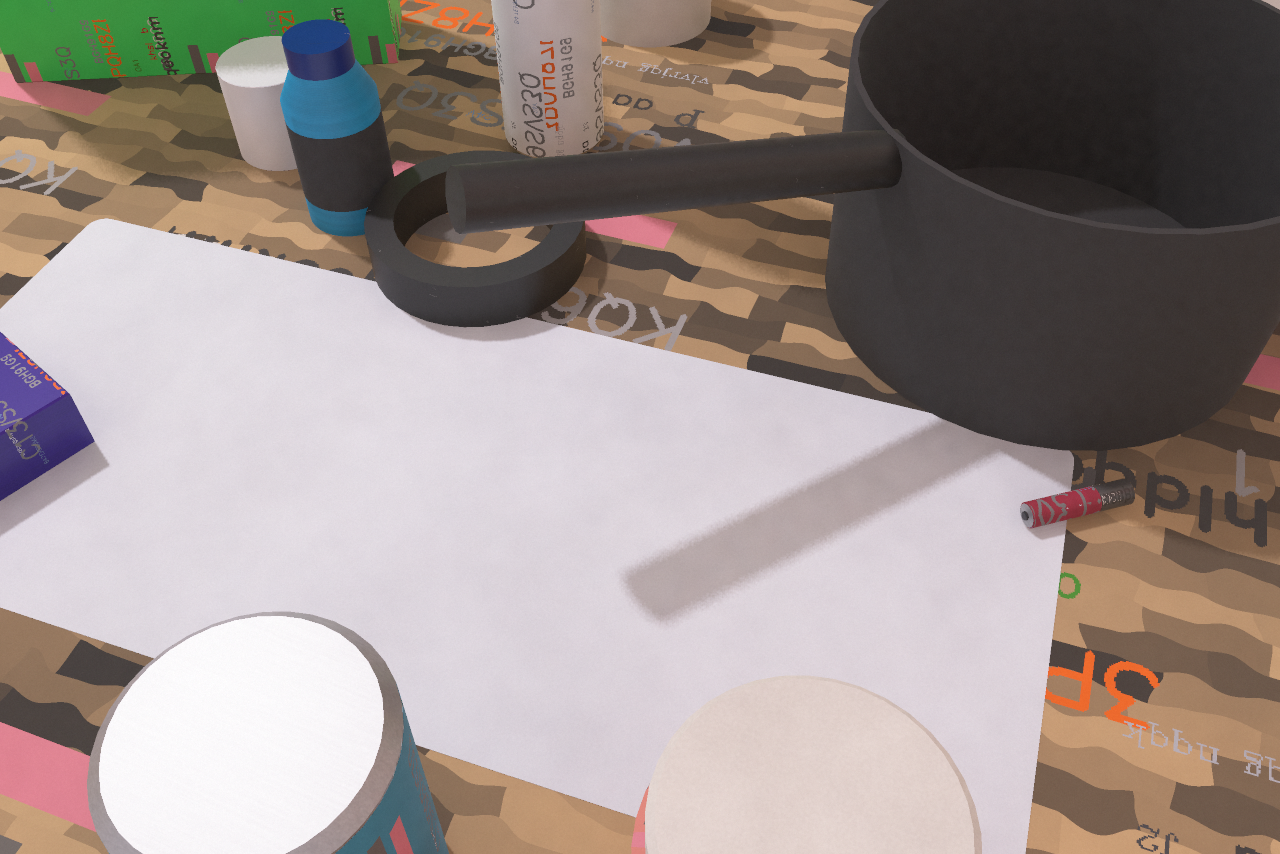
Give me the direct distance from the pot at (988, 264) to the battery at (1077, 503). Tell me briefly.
Around 101 mm, point to point.
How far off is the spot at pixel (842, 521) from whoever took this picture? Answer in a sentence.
That's 458 mm.
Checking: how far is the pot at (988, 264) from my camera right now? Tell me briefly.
Around 428 mm.
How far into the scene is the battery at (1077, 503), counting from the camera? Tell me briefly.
452 mm from the camera.
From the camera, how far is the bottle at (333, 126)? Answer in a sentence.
It's roughly 531 mm from the lens.
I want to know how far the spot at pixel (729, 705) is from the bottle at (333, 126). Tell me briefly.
372 mm
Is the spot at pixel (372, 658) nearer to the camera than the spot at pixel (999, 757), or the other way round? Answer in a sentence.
That's the spot at pixel (372, 658).
